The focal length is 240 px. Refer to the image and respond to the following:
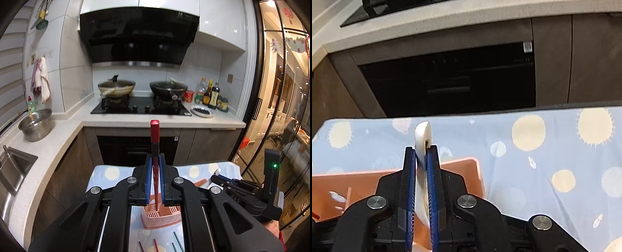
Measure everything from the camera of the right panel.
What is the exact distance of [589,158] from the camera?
12.54 inches

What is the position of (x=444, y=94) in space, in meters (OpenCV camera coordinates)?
(-0.079, -0.108, 0.841)

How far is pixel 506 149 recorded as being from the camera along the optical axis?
0.355 metres

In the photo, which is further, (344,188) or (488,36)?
(488,36)

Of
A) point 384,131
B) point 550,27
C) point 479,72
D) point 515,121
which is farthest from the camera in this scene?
point 479,72

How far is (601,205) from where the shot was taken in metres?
0.271

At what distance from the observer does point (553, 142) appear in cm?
34.4

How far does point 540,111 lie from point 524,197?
131 millimetres

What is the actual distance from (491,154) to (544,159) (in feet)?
0.254

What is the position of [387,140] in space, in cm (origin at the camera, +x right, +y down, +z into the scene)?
(-13.2, 2.7, 39.1)

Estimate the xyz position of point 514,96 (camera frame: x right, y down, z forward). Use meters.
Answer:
(0.164, -0.098, 0.815)

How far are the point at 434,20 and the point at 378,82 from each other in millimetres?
344

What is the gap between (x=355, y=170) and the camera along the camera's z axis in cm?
37.7

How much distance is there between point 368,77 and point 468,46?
0.392 meters

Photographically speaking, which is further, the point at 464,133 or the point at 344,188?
the point at 464,133

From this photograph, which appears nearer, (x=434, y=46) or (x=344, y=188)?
(x=344, y=188)

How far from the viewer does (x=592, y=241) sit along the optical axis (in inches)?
9.60

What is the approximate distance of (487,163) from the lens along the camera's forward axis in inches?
13.72

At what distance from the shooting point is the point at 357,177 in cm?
19.7

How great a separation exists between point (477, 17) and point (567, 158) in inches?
17.24

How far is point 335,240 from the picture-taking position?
57mm

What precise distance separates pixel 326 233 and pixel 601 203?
1.025 ft

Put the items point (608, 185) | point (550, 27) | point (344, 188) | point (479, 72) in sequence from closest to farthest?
point (344, 188), point (608, 185), point (550, 27), point (479, 72)
